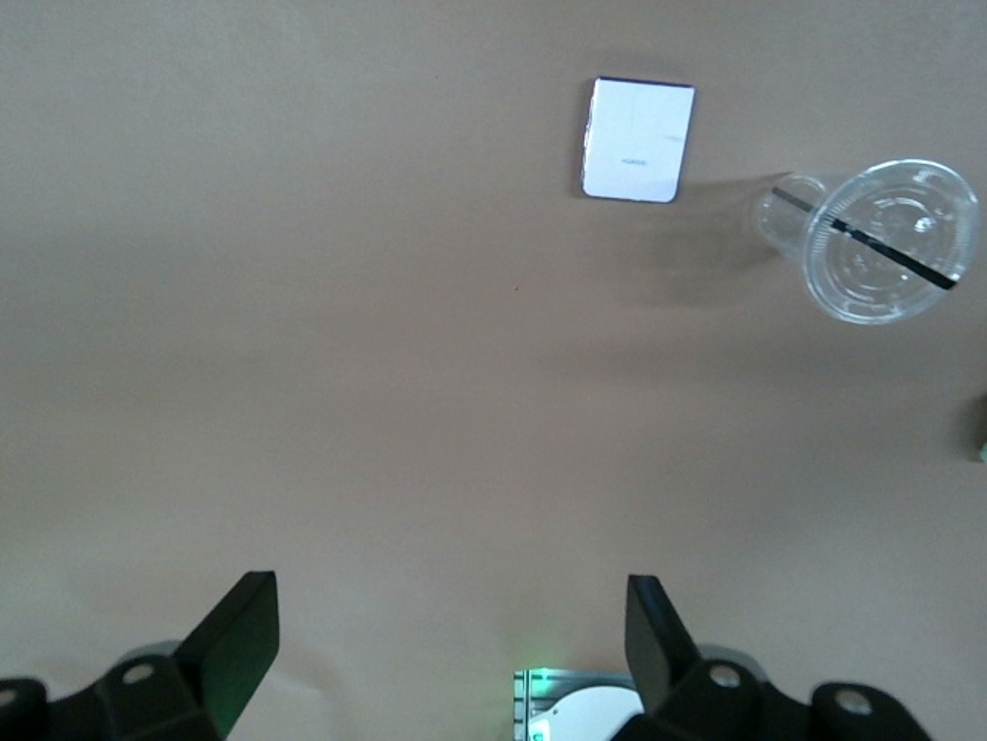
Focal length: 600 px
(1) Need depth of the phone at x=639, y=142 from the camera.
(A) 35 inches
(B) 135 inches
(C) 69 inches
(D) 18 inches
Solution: D
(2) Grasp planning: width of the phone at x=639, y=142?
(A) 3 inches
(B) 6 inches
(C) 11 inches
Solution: A
